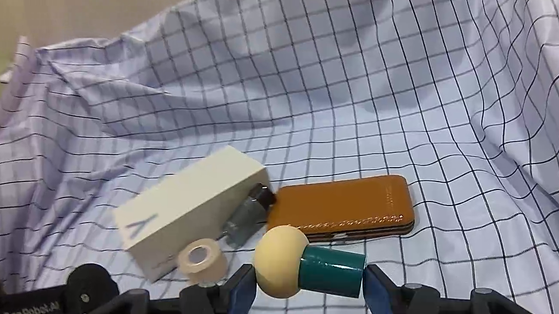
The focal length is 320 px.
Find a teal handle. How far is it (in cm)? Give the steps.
Position in the image: (332, 271)
Opposite edges: (299, 265), (362, 277)
Size in the image = √((362 - 299)² + (277 - 265)²) = 64 px
True size ≈ 2.7 cm
Depth = focal length · true size / size in the image = 320 · 2.7 / 64 = 13.5 cm
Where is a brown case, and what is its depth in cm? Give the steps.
Position in the image: (368, 207)
Opposite edges: (268, 218), (411, 203)
Size in the image = √((411 - 268)² + (218 - 203)²) = 144 px
True size ≈ 15.1 cm
Depth = focal length · true size / size in the image = 320 · 15.1 / 144 = 33.6 cm
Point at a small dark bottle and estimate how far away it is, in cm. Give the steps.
Position in the image: (243, 222)
Opposite edges: (228, 243), (270, 189)
Size in the image = √((270 - 228)² + (243 - 189)²) = 68 px
True size ≈ 7.4 cm
Depth = focal length · true size / size in the image = 320 · 7.4 / 68 = 34.8 cm
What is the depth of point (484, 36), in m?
0.39
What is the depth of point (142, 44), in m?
0.45
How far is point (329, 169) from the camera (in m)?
0.43
